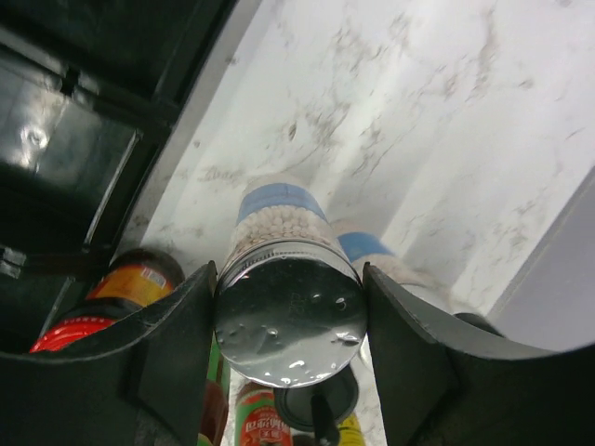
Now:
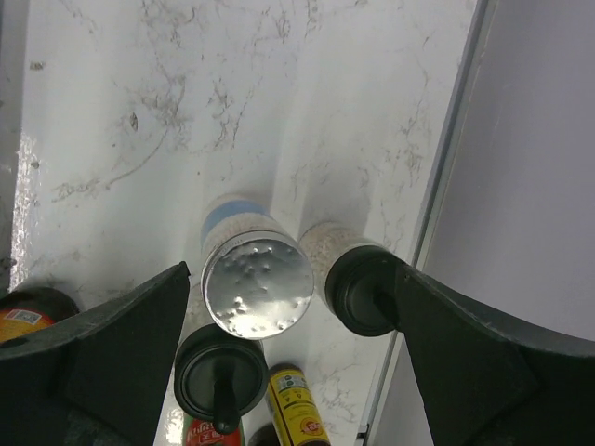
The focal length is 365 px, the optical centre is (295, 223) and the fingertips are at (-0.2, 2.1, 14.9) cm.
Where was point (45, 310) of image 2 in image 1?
[167, 276]
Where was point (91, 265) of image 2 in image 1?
[208, 245]
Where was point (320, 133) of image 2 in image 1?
[445, 191]
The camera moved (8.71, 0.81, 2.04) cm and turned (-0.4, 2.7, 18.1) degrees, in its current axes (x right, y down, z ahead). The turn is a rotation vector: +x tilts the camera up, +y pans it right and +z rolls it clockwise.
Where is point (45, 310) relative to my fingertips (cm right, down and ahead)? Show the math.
Match in image 1: (167, 276)
Lens distortion: small
Corrected for the turn = (167, 276) rotated by (0.4, -2.7, -18.1) degrees = (171, 315)
Parallax in x = 171 - 45 = 126 px
Pixels from centre = 171 - 295 = -124 px
Depth = (focal length × move right - pixels from centre × move ahead) / parallax = (365 × 8.71 - (-124) × 2.04) / 126 = (3179.15 - (-252.96)) / 126 = 3432.11 / 126 = 27.2 cm
Right of the camera ≈ -18.9 cm
Down from the camera ≈ 6.6 cm
Offset = (right, down, depth) - fingertips = (-18.9, 6.6, 27.2) - (-0.2, 2.1, 14.9) = (-18.7, 4.5, 12.3) cm
Would the fingertips close on that exact spot? no
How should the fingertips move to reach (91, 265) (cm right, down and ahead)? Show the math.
Match in image 1: (208, 245)
Lens distortion: small
Corrected for the turn = (208, 245) rotated by (0.4, -2.7, -18.1) degrees = (201, 272)
Parallax in x = 201 - 91 = 110 px
Pixels from centre = 201 - 295 = -94 px
Depth = (focal length × move right - pixels from centre × move ahead) / parallax = (365 × 8.71 - (-94) × 2.04) / 110 = (3179.15 - (-191.76)) / 110 = 3370.91 / 110 = 30.6 cm
Right of the camera ≈ -17.3 cm
Down from the camera ≈ 3.5 cm
Offset = (right, down, depth) - fingertips = (-17.3, 3.5, 30.6) - (-0.2, 2.1, 14.9) = (-17.1, 1.4, 15.7) cm
Would the fingertips close on that exact spot? no
